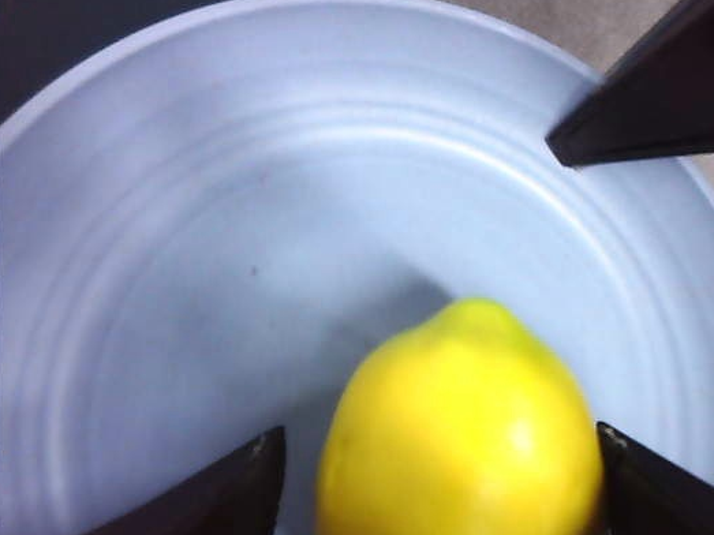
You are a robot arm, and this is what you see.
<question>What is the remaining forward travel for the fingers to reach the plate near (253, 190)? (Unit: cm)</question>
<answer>Counting only the direction the gripper points, the plate near (253, 190) is ahead of the jaw tips by 2.9cm.</answer>
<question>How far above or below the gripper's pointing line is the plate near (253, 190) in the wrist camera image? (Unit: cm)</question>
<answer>According to the wrist camera, the plate near (253, 190) sits relative to the claw's center line at 5.0cm up.</answer>
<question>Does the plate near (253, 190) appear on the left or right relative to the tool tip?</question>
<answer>From the hand's current position, the plate near (253, 190) is to the left.</answer>
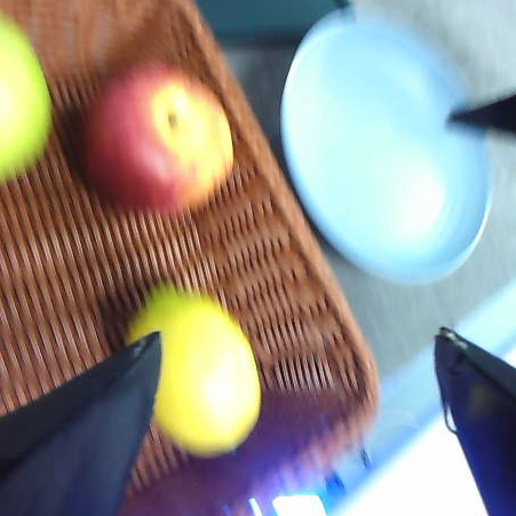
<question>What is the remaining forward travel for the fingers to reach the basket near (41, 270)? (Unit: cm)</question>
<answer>Counting only the direction the gripper points, the basket near (41, 270) is ahead of the jaw tips by 12.4cm.</answer>
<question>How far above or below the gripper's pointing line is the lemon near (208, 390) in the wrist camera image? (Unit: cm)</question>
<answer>According to the wrist camera, the lemon near (208, 390) sits relative to the claw's center line at 7.2cm down.</answer>
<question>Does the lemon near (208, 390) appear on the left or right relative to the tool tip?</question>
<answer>From the hand's current position, the lemon near (208, 390) is to the left.</answer>
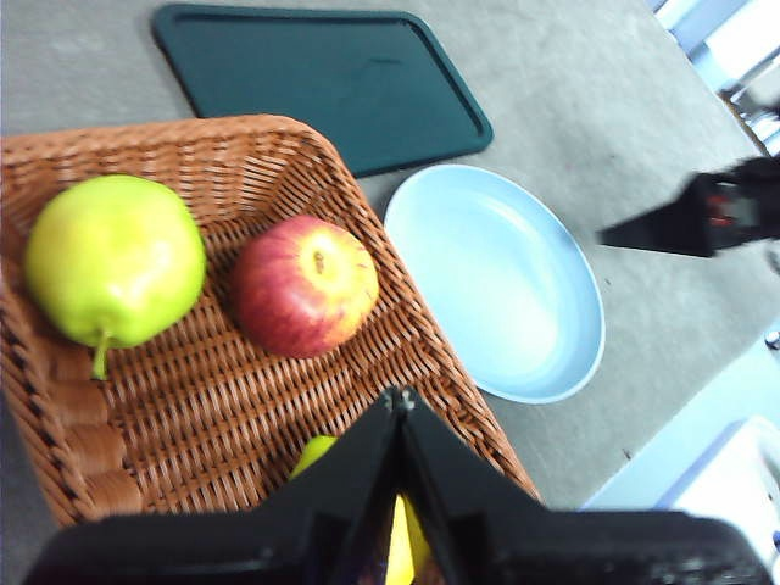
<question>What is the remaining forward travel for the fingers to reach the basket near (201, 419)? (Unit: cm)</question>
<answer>Counting only the direction the gripper points, the basket near (201, 419) is ahead of the jaw tips by 12.7cm.</answer>
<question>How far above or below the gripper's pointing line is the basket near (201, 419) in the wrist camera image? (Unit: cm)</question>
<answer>According to the wrist camera, the basket near (201, 419) sits relative to the claw's center line at 8.8cm down.</answer>
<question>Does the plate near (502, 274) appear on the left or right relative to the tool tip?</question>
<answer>From the hand's current position, the plate near (502, 274) is to the right.</answer>
